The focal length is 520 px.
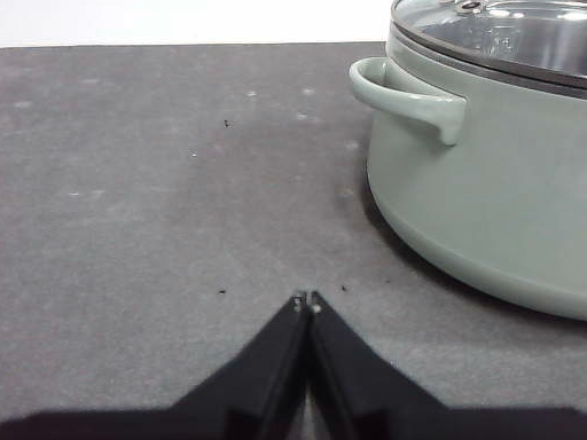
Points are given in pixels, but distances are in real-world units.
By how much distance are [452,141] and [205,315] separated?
0.161m

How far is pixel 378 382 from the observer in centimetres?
8.7

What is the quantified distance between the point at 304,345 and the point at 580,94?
0.564ft

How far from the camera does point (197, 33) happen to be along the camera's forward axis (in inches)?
28.86

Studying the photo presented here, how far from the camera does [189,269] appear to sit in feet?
1.061

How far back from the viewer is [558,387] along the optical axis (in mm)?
252

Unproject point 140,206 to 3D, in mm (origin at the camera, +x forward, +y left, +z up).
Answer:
(381, 111, 10)

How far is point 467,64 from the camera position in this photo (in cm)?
23.9

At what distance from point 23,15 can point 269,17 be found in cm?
32.4

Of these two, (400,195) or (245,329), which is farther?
(400,195)

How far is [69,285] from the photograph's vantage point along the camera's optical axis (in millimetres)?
311

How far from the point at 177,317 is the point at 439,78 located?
0.187 m

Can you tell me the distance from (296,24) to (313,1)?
0.040 meters

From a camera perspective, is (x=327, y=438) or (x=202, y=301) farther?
(x=202, y=301)

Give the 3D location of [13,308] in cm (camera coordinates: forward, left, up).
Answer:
(29.5, 15.5, -4.9)

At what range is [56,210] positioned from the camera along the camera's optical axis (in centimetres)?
37.5

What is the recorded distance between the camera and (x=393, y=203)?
0.316m

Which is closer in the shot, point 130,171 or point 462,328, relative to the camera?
point 462,328

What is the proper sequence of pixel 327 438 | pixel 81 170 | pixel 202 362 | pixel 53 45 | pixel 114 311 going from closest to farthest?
pixel 327 438 → pixel 202 362 → pixel 114 311 → pixel 81 170 → pixel 53 45

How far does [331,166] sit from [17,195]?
241 millimetres

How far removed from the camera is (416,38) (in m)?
0.265

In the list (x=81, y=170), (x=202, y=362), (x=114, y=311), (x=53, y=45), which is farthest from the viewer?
(x=53, y=45)

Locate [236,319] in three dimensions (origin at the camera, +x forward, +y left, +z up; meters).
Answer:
(0.289, 0.031, -0.055)
